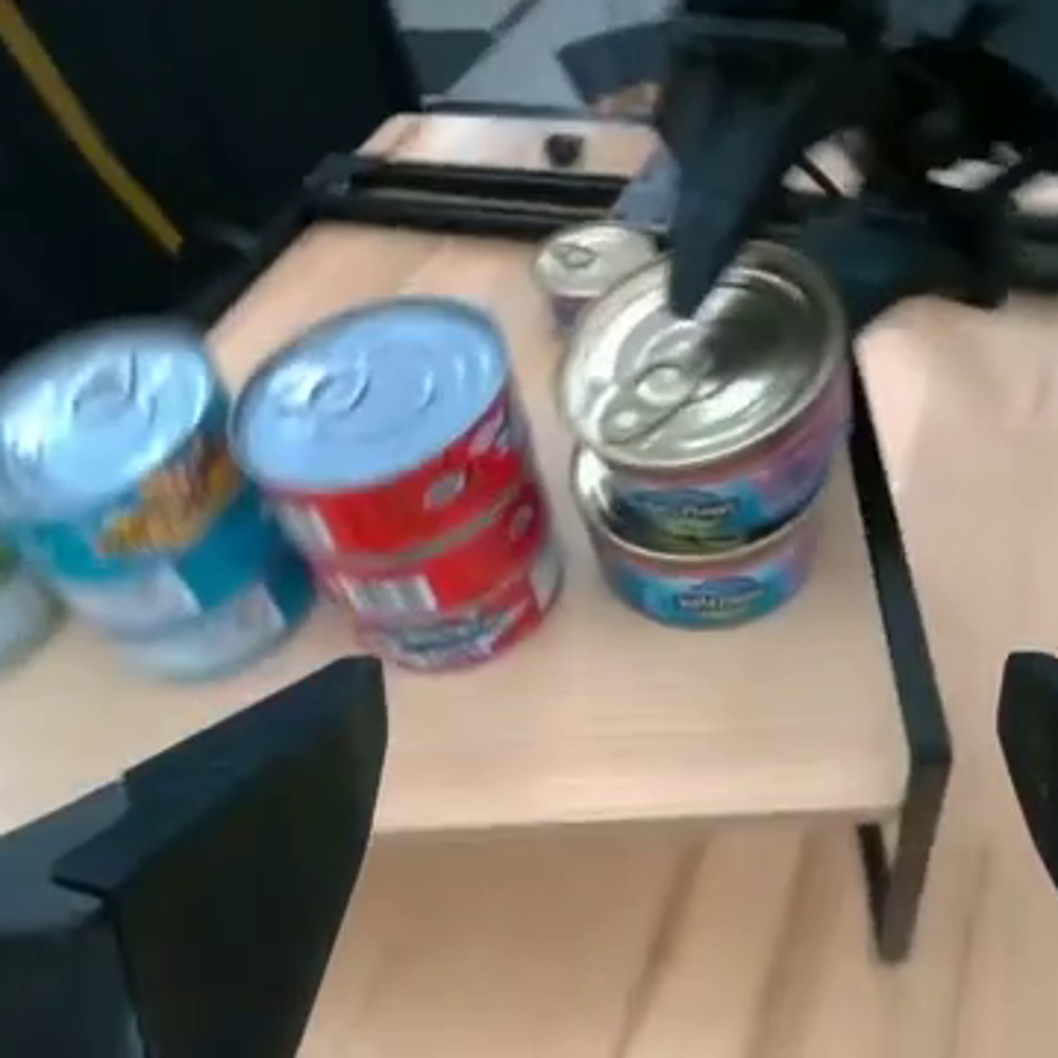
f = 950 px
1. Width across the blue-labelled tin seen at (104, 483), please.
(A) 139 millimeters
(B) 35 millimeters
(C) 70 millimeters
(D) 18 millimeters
C
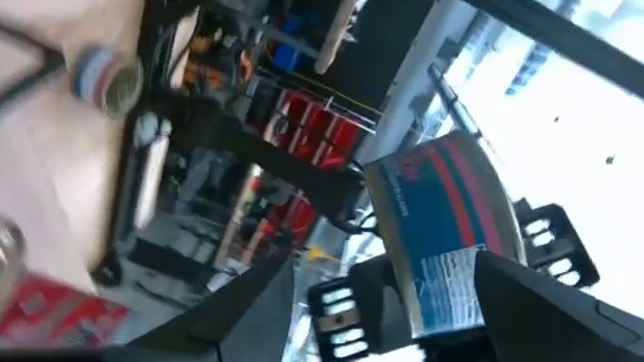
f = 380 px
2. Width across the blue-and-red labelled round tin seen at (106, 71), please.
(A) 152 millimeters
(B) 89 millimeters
B
